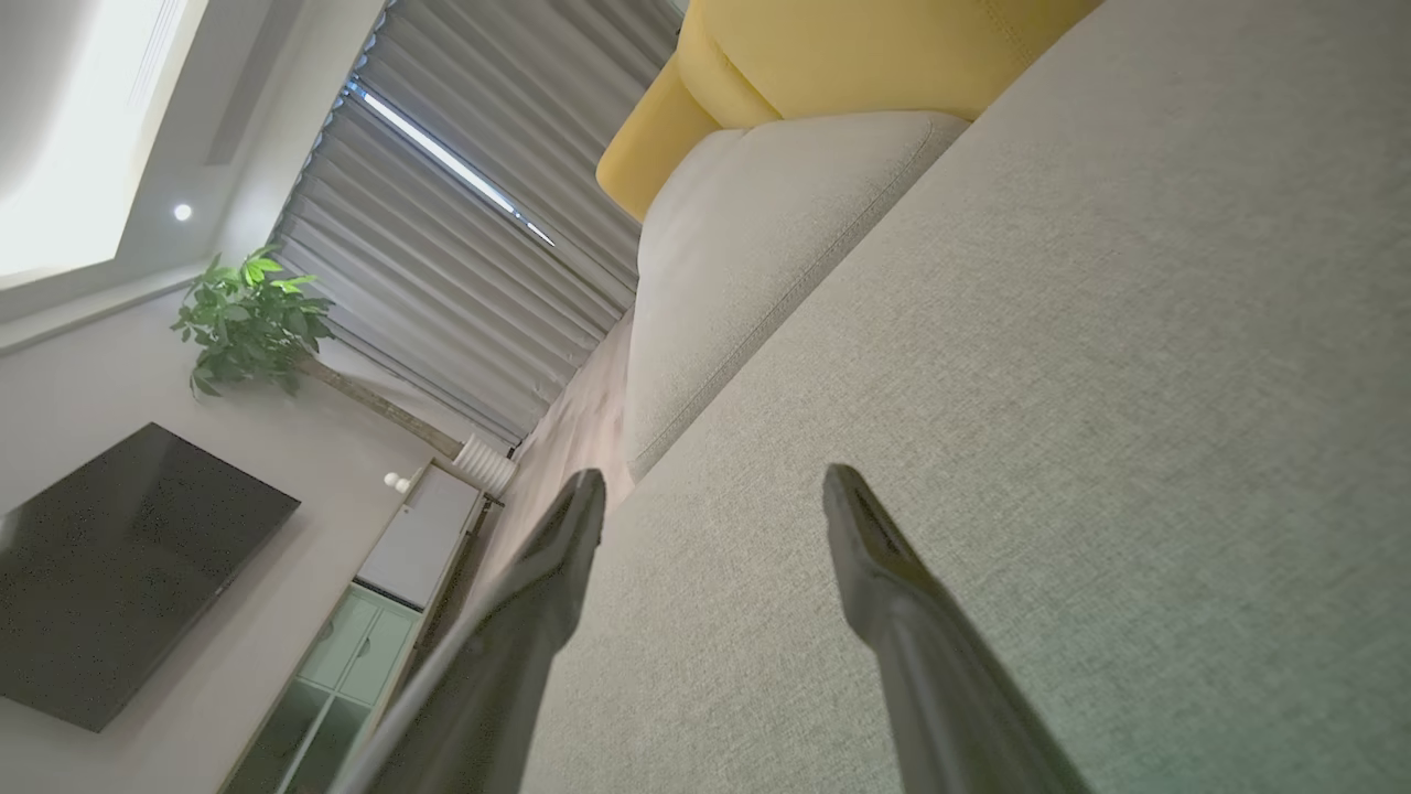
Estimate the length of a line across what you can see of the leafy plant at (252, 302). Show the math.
Physical size ≈ 67.8 cm
Endpoints: (252, 254), (252, 381)
Apparent size = 381 - 254 = 127 px
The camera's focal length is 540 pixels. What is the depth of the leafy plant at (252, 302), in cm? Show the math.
Distance = focal length * physical size / apparent size = 540 * 67.8 / 127 = 288.3 cm
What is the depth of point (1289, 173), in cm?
16.3
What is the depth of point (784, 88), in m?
1.115
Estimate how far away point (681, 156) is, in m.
2.514
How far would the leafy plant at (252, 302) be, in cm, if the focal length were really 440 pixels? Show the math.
Distance = focal length * physical size / apparent size = 440 * 67.8 / 127 = 234.9 cm
